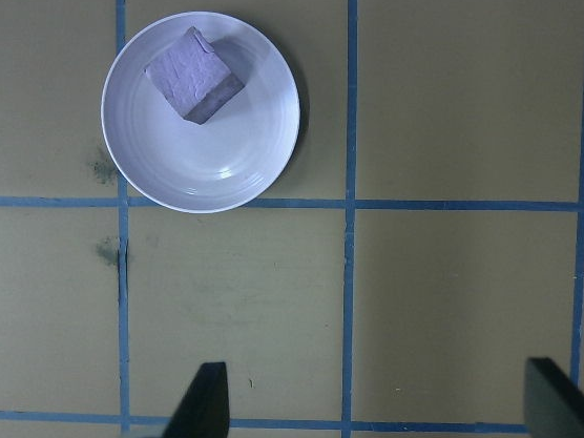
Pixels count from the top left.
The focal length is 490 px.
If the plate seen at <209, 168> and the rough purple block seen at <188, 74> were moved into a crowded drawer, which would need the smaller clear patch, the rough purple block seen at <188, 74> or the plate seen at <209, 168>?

the rough purple block

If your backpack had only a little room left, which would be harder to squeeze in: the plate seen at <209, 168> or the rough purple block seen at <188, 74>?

the plate

